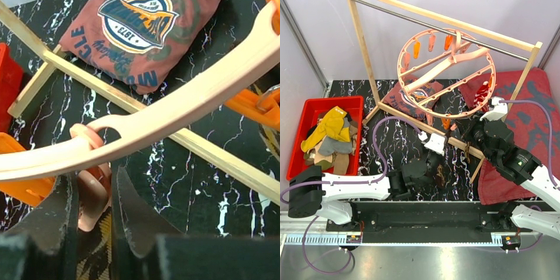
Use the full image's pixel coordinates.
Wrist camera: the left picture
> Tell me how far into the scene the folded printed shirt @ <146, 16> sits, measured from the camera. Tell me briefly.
Estimated at 58.7cm.
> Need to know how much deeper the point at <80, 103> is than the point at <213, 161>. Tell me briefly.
15.5cm, approximately.
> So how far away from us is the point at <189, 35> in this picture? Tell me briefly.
Roughly 52.0cm from the viewpoint.
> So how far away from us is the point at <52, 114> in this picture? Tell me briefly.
Maybe 61.6cm.
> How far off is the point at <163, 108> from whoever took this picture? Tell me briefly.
10.1cm from the camera.
